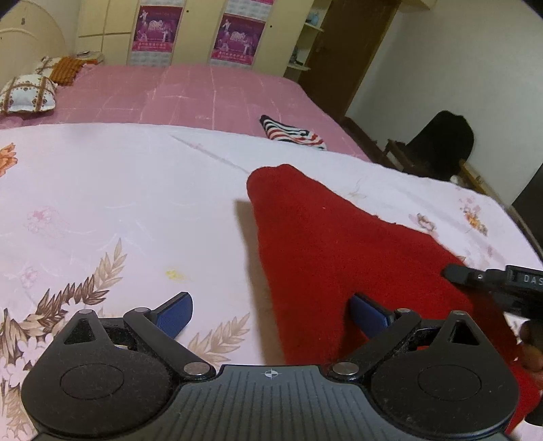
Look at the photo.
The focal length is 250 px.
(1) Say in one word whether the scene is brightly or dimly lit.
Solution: Brightly
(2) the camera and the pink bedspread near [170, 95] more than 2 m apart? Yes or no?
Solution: No.
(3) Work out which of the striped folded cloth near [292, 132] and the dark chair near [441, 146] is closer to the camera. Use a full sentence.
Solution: The striped folded cloth near [292, 132] and the dark chair near [441, 146] differ in depth, and the closer of them is the striped folded cloth.
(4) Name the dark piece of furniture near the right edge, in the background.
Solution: A dark chair
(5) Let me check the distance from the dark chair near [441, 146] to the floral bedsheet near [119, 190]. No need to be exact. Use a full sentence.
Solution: From the dark chair near [441, 146] to the floral bedsheet near [119, 190] it is 2.4 m.
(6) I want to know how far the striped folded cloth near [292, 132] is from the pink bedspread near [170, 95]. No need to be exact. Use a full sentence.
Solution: distance from the striped folded cloth near [292, 132] to the pink bedspread near [170, 95] is roughly 0.5 m
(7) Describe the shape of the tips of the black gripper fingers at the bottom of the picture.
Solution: The tips of the gripper fingers are rounded.
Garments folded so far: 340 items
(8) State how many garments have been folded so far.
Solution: 340 items
